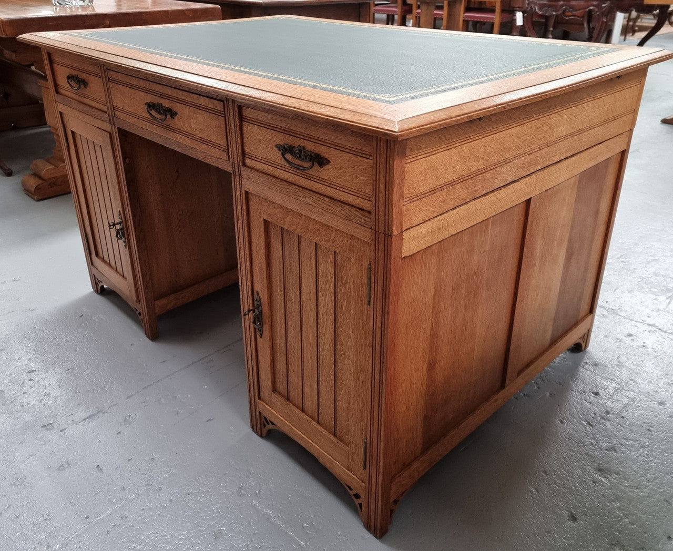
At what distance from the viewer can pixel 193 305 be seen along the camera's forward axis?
2.44 m

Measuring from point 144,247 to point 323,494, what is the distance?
3.55 feet

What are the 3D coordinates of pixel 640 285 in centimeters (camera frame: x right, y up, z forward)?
(131, -4, 249)

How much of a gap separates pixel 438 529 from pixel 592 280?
3.28ft

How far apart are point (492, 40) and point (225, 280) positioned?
53.9 inches

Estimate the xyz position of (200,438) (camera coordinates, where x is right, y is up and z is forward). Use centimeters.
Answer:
(-41, -49, 173)

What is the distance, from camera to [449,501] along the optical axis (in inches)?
59.2

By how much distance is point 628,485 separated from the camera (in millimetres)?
1538

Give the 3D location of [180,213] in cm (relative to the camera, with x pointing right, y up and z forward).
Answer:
(-59, 23, 217)

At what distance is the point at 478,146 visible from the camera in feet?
3.82

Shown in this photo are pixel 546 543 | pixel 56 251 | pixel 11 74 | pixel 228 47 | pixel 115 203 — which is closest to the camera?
pixel 546 543

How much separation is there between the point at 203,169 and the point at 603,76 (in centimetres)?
141

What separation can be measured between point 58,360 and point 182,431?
2.12ft

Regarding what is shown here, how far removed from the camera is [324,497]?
1525mm

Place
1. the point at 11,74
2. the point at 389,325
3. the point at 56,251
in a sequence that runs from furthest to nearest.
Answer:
the point at 11,74, the point at 56,251, the point at 389,325

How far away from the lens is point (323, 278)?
4.24ft

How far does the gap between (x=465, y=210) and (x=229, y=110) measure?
0.57 meters

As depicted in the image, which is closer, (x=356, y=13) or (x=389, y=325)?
(x=389, y=325)

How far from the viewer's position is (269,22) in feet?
7.70

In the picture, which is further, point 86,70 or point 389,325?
point 86,70

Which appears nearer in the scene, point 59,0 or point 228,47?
point 228,47

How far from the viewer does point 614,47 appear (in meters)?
1.65

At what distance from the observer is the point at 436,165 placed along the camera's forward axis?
3.55 feet
